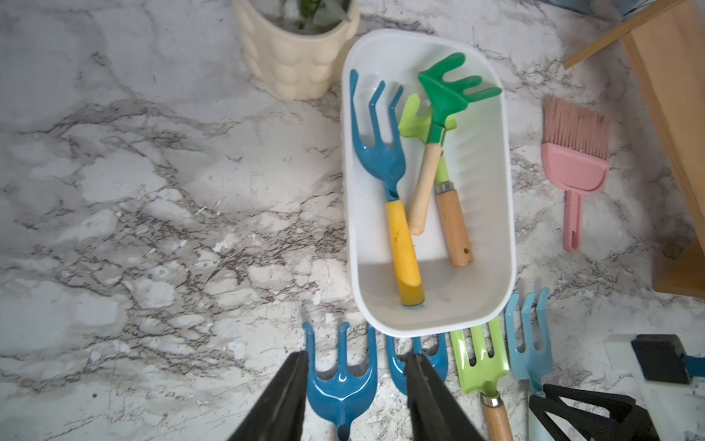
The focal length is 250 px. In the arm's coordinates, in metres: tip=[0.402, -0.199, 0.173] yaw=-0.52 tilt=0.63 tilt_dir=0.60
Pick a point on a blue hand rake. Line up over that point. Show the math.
Blue hand rake: pixel (341, 397)
Going straight down, the gripper lands at: (307, 294)
Offset right in the image ≈ 0.033 m
Offset up in the image ≈ -0.094 m
Image right, in the arm's axes = (cos(yaw), sin(yaw)) = (cos(-0.52), sin(-0.52)) = (0.868, -0.497)
Image up, in the arm's axes = (-sin(yaw), cos(yaw)) = (0.497, 0.868)
Move = offset right × image right + offset up × image up = 0.033 × (0.868, -0.497) + (-0.094) × (0.497, 0.868) = (-0.018, -0.098) m
New position = tip + move = (0.402, -0.199) + (-0.018, -0.098) = (0.384, -0.297) m
Distance to move = √((-0.018)² + (-0.098)²) = 0.100 m
Lined up before moving (within 0.02 m)? 0.100 ≥ 0.02, so no
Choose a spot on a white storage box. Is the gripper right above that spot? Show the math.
White storage box: pixel (468, 293)
Going straight down, the gripper lands at: (307, 294)
Offset right in the image ≈ 0.160 m
Offset up in the image ≈ -0.001 m
Image right, in the arm's axes = (cos(yaw), sin(yaw)) = (cos(-0.52), sin(-0.52)) = (0.868, -0.497)
Image up, in the arm's axes = (-sin(yaw), cos(yaw)) = (0.497, 0.868)
Move = offset right × image right + offset up × image up = 0.160 × (0.868, -0.497) + (-0.001) × (0.497, 0.868) = (0.138, -0.080) m
New position = tip + move = (0.402, -0.199) + (0.138, -0.080) = (0.540, -0.279) m
Distance to move = √(0.138² + (-0.080)²) = 0.160 m
Lined up (within 0.02 m)? 0.160 ≥ 0.02, so no
